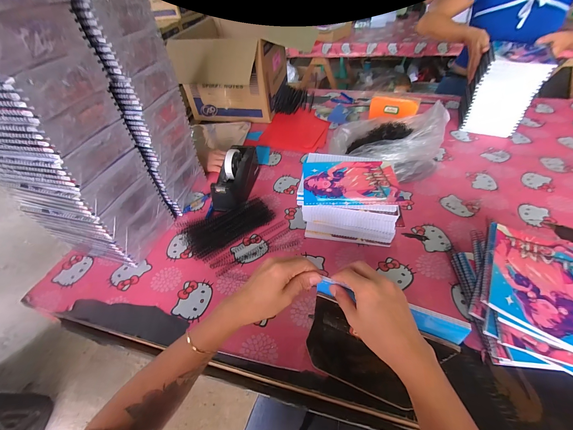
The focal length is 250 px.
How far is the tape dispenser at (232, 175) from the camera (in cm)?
69.6
